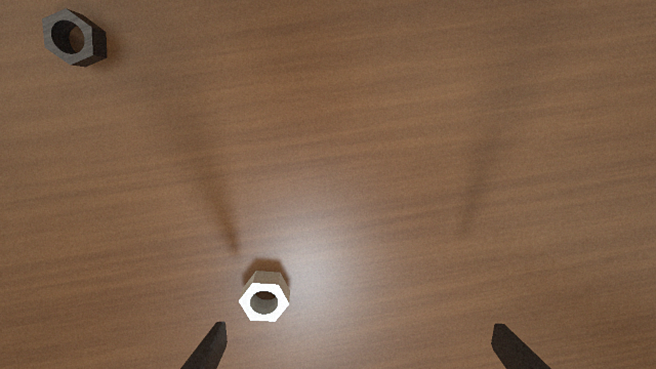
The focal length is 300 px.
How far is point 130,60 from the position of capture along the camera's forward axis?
94 millimetres

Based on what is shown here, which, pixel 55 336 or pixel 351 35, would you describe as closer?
pixel 351 35

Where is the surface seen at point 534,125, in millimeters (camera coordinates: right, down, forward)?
(75, -21, 109)

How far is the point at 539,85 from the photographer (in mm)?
105

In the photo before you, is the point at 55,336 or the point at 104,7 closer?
the point at 104,7

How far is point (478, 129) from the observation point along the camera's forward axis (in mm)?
108

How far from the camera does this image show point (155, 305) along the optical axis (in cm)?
11.9

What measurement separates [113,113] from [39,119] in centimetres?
2.3

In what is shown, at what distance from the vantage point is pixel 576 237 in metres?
0.124

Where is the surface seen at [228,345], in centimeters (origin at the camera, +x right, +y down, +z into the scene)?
(-4.2, 6.8, 12.7)

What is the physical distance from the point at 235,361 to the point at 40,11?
14.0 cm

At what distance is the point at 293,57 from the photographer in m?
0.097

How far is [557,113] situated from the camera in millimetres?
109

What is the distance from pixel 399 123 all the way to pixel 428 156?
0.017 m

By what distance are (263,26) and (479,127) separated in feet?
0.265

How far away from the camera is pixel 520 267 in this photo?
0.413 ft

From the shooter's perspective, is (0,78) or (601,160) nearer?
(0,78)
